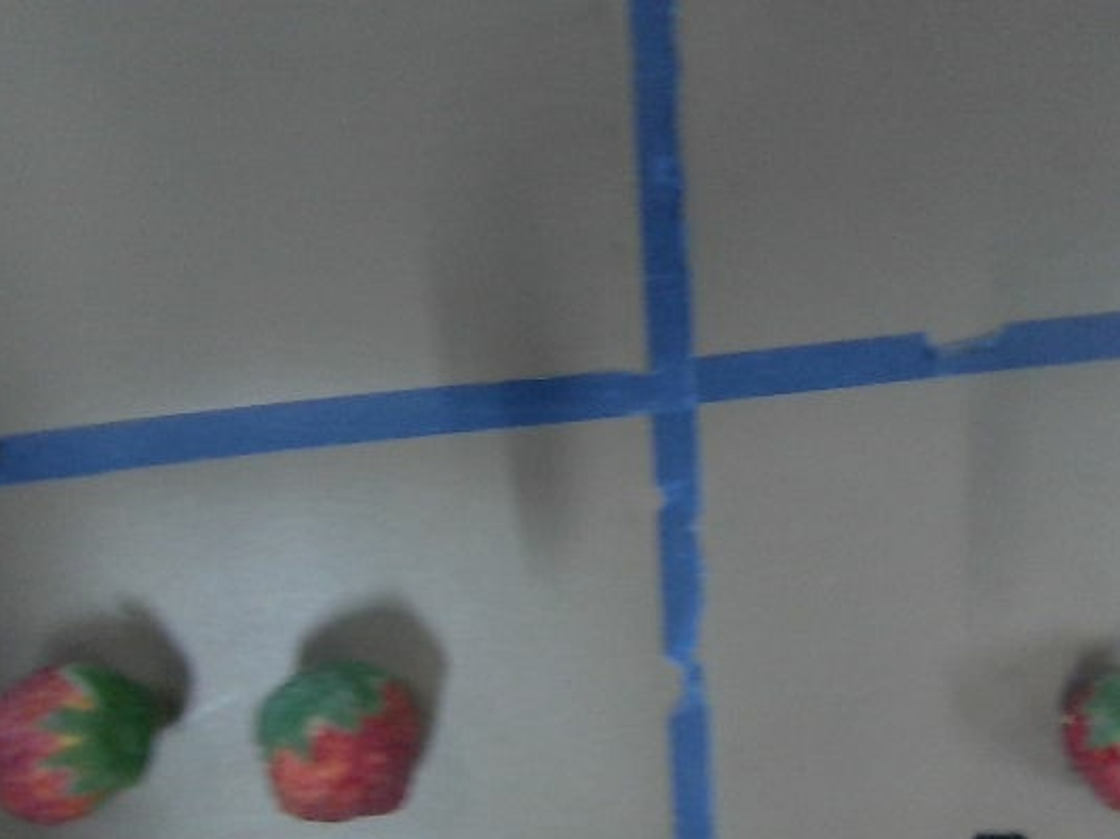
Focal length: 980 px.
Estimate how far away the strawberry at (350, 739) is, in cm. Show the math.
Actual size ≈ 3.1 cm
Endpoints: (262, 754), (420, 728)
Size in the image = sqrt((420 - 262)^2 + (754 - 728)^2) = 160 px
Distance from the camera = focal length * actual size / size in the image = 980 * 3.1 / 160 = 19.0 cm
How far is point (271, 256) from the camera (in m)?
0.19
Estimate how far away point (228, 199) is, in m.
0.19
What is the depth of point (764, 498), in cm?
21.1
